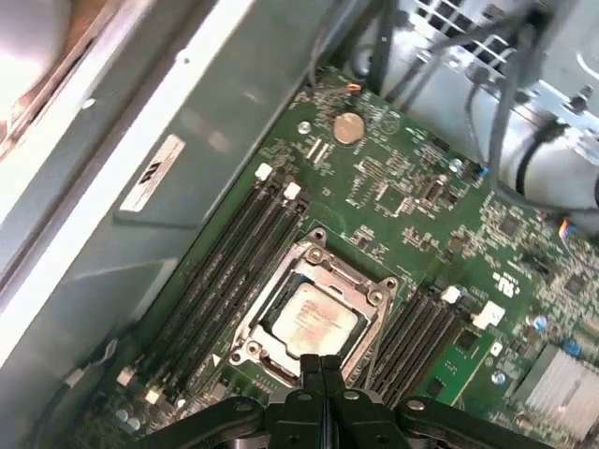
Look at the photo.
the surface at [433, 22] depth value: 24.2 cm.
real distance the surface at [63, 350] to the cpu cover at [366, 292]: 16.3 cm.
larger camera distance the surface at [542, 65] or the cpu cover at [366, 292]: The cpu cover at [366, 292].
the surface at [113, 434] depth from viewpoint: 23.3 cm.
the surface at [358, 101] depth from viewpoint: 23.9 cm.
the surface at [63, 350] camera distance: 16.0 cm.
